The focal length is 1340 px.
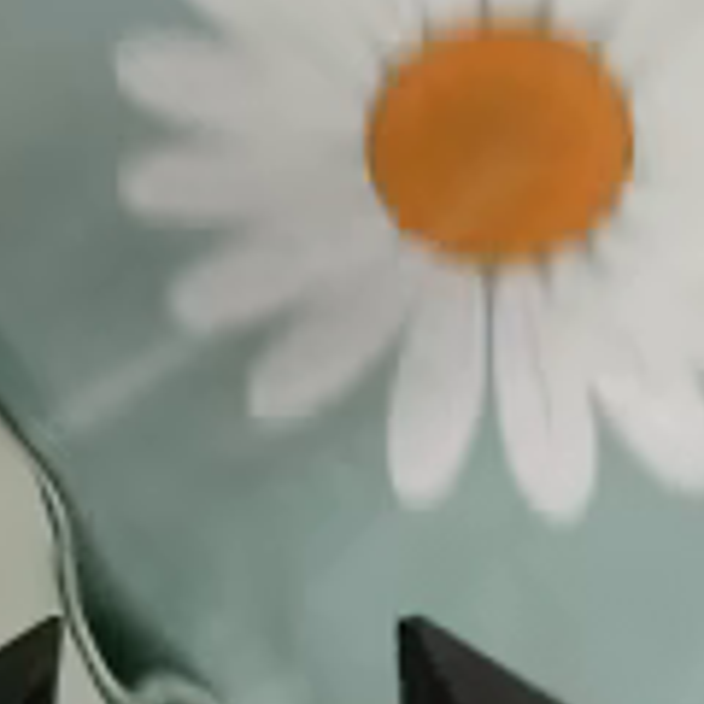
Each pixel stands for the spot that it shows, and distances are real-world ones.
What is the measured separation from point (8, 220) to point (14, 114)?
19mm

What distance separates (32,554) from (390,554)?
0.225 feet

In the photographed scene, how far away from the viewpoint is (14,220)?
23.3cm

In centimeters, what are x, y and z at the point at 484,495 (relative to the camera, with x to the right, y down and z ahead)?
(2.2, 2.4, 23.1)

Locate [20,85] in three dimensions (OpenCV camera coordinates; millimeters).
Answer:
(-56, -45, 225)

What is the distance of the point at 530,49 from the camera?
0.204 m

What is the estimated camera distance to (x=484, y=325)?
0.723 feet

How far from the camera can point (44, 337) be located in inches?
9.40

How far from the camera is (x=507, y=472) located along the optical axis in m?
0.228

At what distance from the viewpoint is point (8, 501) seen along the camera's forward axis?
9.77 inches

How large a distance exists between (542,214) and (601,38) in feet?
0.089

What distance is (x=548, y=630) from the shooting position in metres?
0.236

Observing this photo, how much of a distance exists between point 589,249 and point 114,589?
11.0cm

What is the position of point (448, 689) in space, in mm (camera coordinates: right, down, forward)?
(12, 42, 168)

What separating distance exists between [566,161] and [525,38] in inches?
0.76

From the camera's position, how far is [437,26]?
0.676 ft

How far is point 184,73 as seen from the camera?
21.7 cm
